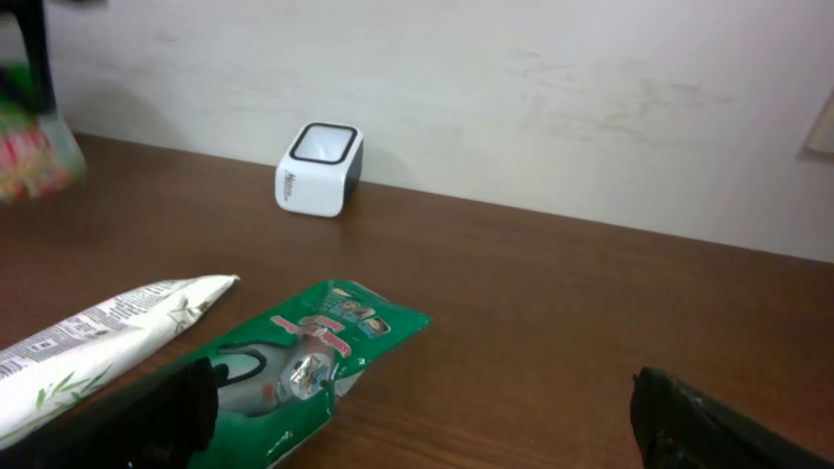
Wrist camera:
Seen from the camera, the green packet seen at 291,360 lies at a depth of 29.1 centimeters.
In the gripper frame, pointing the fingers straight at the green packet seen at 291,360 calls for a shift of 8.5 centimeters to the left and 13.0 centimeters down.
